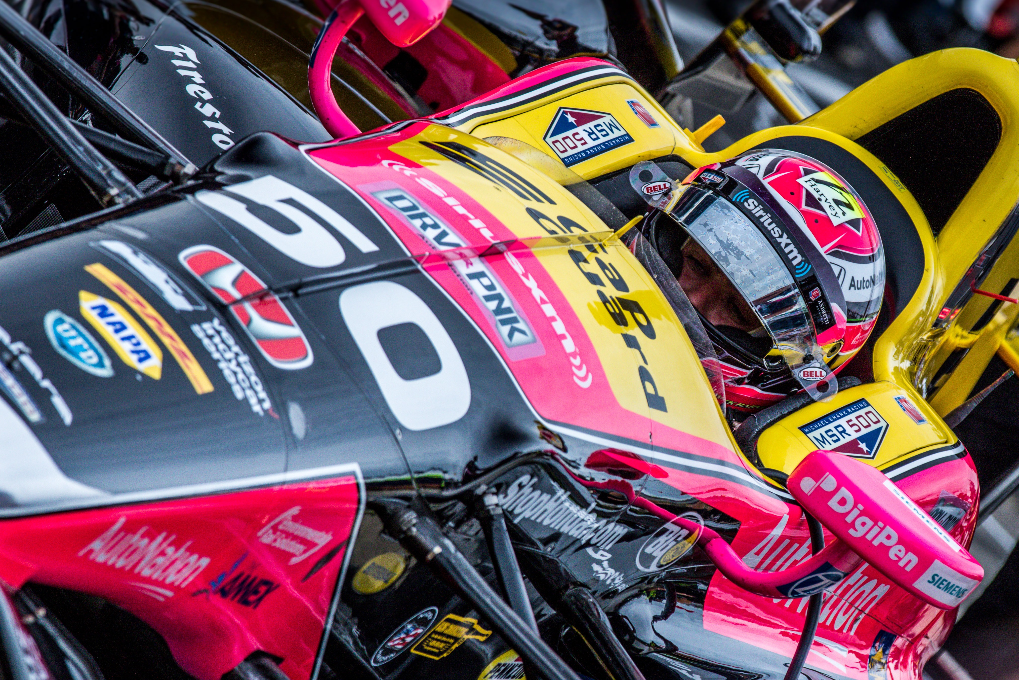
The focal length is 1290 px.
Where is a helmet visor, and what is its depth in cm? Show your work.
Location: (758, 282)
Edge pixels: (691, 187), (833, 393)
Span in pixels = √((833 - 691)² + (393 - 187)²) = 250 px
Real span ≈ 26.0 cm
Depth = focal length × real span / span in pixels = 1290 × 26.0 / 250 = 134.2 cm
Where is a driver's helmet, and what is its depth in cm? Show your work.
Location: (778, 269)
Edge pixels: (742, 155), (821, 398)
Span in pixels = √((821 - 742)² + (398 - 155)²) = 256 px
Real span ≈ 27.0 cm
Depth = focal length × real span / span in pixels = 1290 × 27.0 / 256 = 136.1 cm
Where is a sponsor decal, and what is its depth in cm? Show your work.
Location: (620, 313)
Edge pixels: (585, 244), (666, 411)
Span in pixels = √((666 - 585)² + (411 - 244)²) = 186 px
Real span ≈ 16.0 cm
Depth = focal length × real span / span in pixels = 1290 × 16.0 / 186 = 111.0 cm
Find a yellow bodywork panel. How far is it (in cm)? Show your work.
Location: (582, 297)
Edge pixels: (438, 126), (738, 450)
Span in pixels = √((738 - 438)² + (450 - 126)²) = 442 px
Real span ≈ 38.1 cm
Depth = focal length × real span / span in pixels = 1290 × 38.1 / 442 = 111.2 cm
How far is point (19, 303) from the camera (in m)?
0.817
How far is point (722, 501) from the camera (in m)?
1.117
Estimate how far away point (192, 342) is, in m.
0.842
